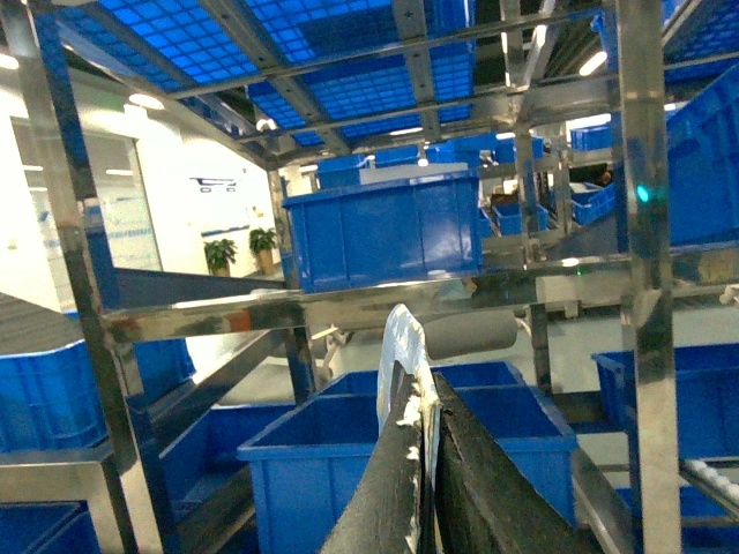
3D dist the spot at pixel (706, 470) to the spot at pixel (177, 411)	0.960 m
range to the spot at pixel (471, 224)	0.795 m
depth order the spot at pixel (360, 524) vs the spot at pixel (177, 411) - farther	the spot at pixel (177, 411)
